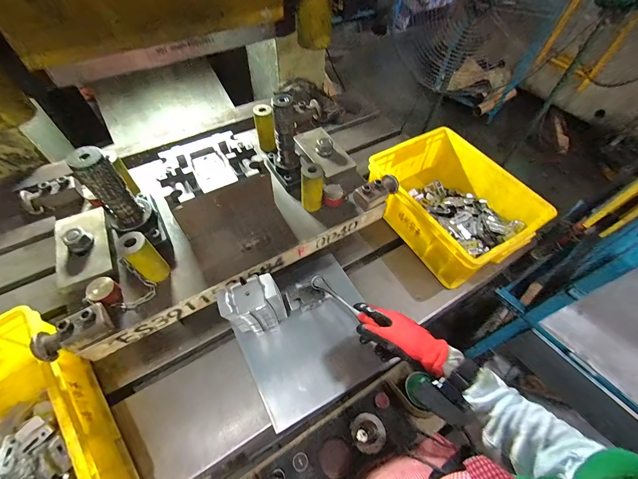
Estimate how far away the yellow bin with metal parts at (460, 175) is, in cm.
70.4
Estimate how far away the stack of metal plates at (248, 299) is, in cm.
51.7
